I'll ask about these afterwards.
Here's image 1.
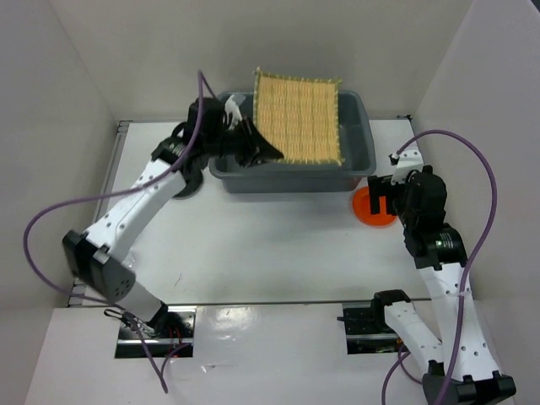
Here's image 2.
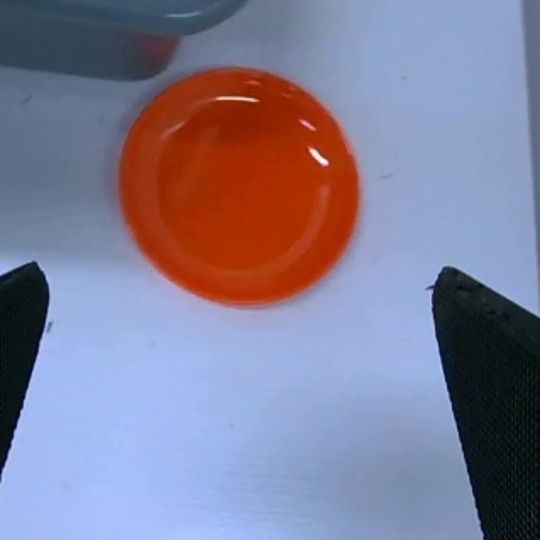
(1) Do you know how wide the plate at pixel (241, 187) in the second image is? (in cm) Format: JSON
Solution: {"result_cm": 15.2}
